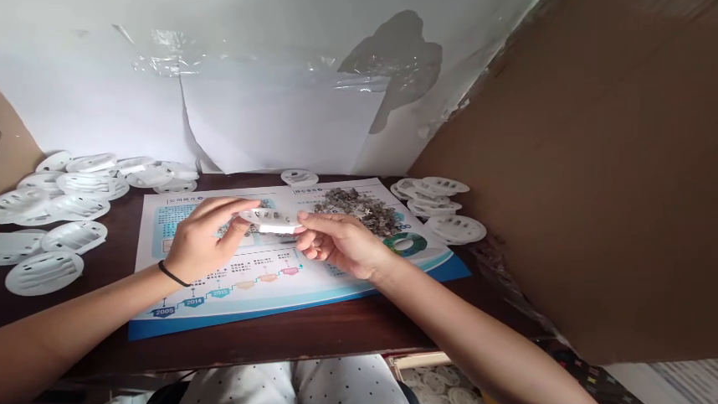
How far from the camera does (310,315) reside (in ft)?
0.891

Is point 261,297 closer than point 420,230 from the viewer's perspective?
Yes

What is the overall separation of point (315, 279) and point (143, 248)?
22.6 cm

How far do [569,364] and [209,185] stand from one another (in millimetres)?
610

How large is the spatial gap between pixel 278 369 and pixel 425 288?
31.2cm

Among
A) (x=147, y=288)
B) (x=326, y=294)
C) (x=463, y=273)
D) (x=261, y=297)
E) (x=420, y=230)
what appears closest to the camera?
(x=147, y=288)

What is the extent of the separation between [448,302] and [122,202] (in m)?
0.470

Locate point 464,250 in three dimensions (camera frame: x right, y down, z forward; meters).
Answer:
(0.150, 0.097, 0.441)

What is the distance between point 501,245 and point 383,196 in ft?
0.653

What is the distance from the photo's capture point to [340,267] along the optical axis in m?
0.288

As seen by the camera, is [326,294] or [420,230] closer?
[326,294]

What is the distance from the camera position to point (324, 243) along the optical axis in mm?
299

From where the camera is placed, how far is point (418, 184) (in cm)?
49.1

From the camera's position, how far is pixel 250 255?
32.0cm

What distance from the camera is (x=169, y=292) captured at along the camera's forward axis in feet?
0.716

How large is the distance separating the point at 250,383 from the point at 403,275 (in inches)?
12.51

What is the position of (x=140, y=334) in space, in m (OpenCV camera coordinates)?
(-0.206, 0.168, 0.197)

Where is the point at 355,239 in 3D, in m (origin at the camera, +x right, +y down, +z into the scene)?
(-0.004, 0.048, 0.264)

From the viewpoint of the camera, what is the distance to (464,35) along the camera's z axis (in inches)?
16.66

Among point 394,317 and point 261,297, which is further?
point 394,317

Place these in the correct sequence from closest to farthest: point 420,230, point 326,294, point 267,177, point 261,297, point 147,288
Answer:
1. point 147,288
2. point 261,297
3. point 326,294
4. point 420,230
5. point 267,177

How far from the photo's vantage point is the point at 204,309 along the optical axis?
0.236 metres

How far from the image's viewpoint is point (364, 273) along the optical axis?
279 mm
